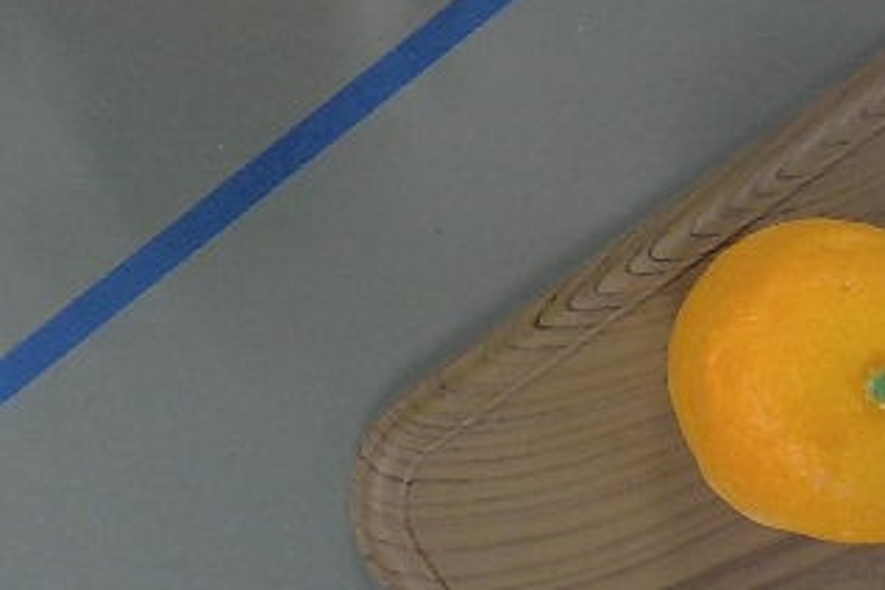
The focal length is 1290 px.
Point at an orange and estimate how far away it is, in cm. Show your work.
Pixel: (847, 379)
Edges: (844, 221), (844, 544)
Apparent span = 544 - 221 = 323 px
Real span ~ 7.0 cm
Distance = focal length * real span / apparent span = 1290 * 7.0 / 323 = 28.0 cm
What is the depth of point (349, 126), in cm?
35.0
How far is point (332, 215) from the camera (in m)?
0.348
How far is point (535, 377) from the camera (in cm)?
33.2
